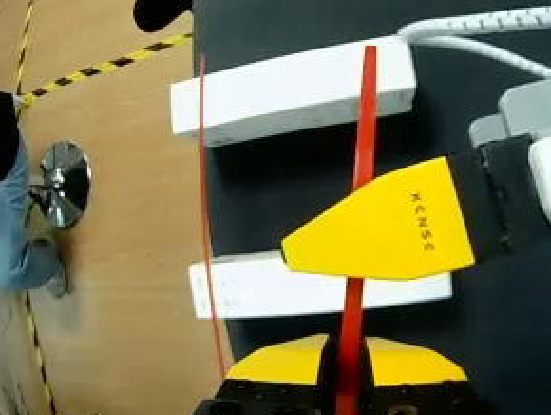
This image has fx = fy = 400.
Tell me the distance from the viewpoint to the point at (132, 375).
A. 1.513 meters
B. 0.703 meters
A
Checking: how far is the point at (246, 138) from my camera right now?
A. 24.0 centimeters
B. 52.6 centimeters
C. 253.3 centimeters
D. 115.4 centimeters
B
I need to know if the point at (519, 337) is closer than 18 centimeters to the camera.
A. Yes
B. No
B
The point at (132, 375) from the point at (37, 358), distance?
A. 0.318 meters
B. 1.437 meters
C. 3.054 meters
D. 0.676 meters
D
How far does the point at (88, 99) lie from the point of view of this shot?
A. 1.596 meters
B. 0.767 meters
A
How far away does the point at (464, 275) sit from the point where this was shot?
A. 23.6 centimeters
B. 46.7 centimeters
B
